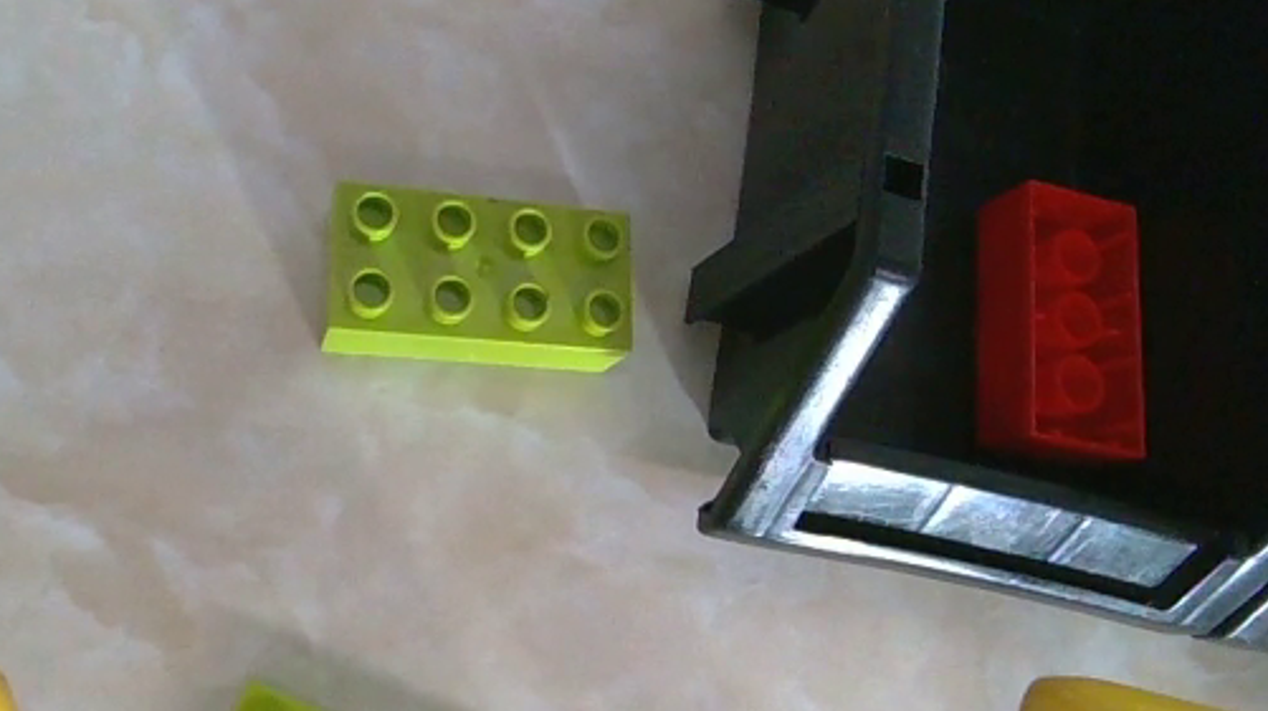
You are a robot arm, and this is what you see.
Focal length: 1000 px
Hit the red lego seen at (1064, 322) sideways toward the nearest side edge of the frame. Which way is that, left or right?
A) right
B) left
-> A) right
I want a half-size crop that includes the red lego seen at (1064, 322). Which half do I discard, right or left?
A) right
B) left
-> B) left
